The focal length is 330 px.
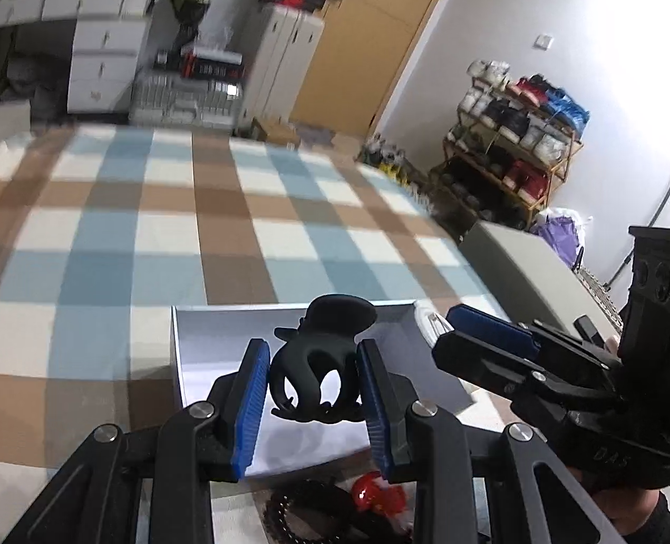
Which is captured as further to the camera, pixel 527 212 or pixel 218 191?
pixel 527 212

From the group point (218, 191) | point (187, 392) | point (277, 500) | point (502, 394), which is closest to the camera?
point (502, 394)

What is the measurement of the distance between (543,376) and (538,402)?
13mm

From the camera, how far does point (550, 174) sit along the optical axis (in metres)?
1.179

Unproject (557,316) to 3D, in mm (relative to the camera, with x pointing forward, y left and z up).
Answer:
(411, -345, -68)

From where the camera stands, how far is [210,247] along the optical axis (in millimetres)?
296

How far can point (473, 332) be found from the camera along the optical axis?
0.556 ft

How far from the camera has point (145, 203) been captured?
302 mm

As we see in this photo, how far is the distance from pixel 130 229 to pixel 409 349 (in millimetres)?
278

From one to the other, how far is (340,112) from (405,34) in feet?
2.650

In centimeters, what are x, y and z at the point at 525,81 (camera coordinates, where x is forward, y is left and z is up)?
(120.7, -96.7, 93.5)

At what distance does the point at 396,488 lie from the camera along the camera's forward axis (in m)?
0.189

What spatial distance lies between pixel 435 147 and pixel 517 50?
0.899 metres

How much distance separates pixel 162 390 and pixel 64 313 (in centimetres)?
10.0

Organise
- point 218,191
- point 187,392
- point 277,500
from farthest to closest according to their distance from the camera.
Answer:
point 218,191 → point 187,392 → point 277,500

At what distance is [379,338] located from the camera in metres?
0.269

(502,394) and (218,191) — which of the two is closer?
(502,394)

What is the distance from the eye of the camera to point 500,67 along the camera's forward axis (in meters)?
1.258

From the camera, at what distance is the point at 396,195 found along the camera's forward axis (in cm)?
59.6

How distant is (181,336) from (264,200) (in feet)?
0.837

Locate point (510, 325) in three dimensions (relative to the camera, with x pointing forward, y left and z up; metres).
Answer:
(0.163, -0.100, -0.030)

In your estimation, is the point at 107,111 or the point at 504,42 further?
the point at 504,42

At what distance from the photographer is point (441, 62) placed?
6.121ft
